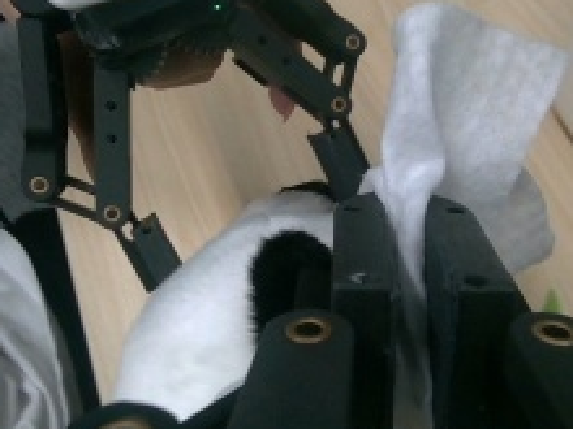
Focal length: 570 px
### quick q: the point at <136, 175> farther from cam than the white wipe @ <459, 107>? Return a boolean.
true

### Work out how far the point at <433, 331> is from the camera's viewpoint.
about 8.6 centimetres

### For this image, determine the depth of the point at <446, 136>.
about 12.9 centimetres

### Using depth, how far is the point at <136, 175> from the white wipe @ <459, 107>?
about 28.8 centimetres

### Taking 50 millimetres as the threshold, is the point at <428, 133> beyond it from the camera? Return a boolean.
true

